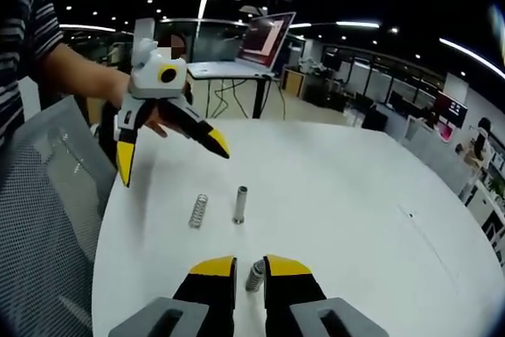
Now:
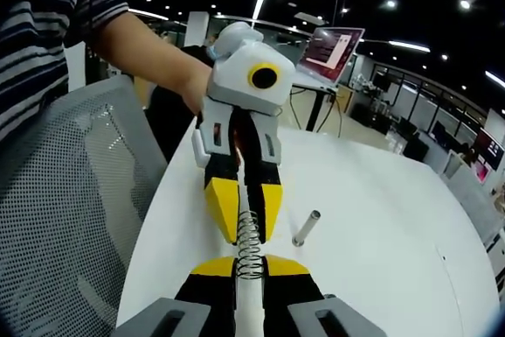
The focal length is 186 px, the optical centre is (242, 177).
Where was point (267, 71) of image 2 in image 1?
[170, 70]
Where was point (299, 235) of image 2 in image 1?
[237, 213]
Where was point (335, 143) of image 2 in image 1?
[281, 126]
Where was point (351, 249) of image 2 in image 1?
[297, 219]
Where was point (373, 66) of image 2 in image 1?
[323, 48]
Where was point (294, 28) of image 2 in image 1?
[240, 22]
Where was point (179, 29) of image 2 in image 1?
[127, 38]
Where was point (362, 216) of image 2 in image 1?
[307, 188]
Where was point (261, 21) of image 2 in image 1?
[207, 19]
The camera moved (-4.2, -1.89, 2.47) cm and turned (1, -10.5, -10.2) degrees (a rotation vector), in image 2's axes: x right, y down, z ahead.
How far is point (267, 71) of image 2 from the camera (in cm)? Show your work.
Match in image 1: (170, 70)
Lens distortion: too large to triangulate
Depth ≈ 13.7 cm
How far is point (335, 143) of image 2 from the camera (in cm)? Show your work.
Match in image 1: (281, 126)
Lens distortion: too large to triangulate
Depth ≈ 51.3 cm
